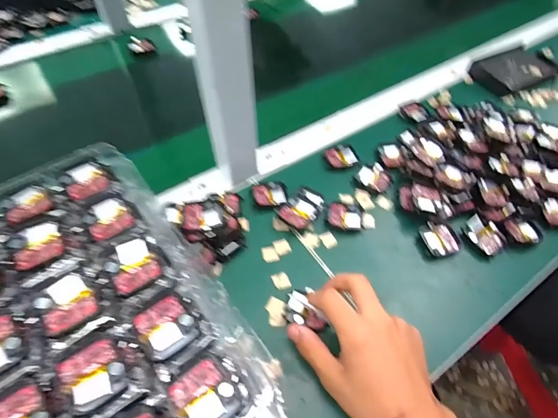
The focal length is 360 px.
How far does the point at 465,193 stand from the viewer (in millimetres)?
428

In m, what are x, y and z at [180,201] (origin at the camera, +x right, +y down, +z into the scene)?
(-0.116, -0.009, 0.432)

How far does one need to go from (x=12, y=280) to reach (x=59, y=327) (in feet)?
0.184

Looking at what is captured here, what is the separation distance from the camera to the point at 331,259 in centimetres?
41.2

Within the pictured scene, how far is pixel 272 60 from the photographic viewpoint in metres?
1.194

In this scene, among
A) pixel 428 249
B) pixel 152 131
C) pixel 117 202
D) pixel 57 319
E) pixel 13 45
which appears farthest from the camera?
pixel 152 131

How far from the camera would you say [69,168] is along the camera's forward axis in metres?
0.339

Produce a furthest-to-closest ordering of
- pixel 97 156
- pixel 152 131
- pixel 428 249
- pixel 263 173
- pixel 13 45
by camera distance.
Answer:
1. pixel 152 131
2. pixel 13 45
3. pixel 263 173
4. pixel 428 249
5. pixel 97 156

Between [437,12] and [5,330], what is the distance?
6.309 ft

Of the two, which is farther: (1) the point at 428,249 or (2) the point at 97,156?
(1) the point at 428,249

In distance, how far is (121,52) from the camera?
0.726 m

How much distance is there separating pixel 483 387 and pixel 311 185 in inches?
37.06

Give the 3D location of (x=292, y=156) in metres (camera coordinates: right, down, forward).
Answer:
(0.020, -0.074, 0.496)

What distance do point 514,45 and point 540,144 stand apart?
0.283 meters

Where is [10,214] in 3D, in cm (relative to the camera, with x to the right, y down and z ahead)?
(-22.3, 0.4, 31.3)

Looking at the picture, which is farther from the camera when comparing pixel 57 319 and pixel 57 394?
pixel 57 319

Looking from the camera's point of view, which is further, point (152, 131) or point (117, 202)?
point (152, 131)

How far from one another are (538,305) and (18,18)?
3.212 feet

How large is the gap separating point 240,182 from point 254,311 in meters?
0.167

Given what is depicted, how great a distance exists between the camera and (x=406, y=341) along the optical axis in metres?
0.297

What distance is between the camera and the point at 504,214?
0.412m

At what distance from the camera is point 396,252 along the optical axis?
410 mm

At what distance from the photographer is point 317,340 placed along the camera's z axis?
12.45 inches
